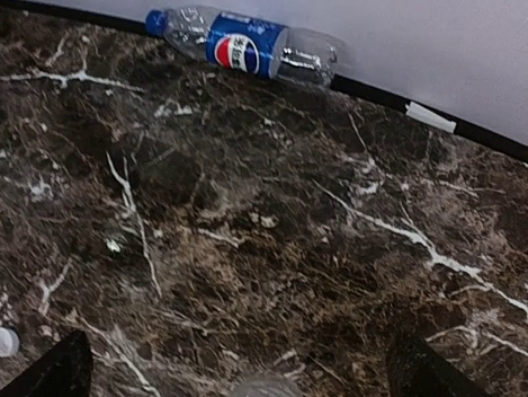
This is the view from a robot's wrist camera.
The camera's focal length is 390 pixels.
To touch the blue cap at (157, 17) and then the Pepsi bottle at (265, 50), should the gripper travel to the left or right?
Answer: right
If the blue cap at (157, 17) were nudged slightly rightward in the image, would it get farther sideways from the Pepsi bottle at (265, 50)?
Answer: no
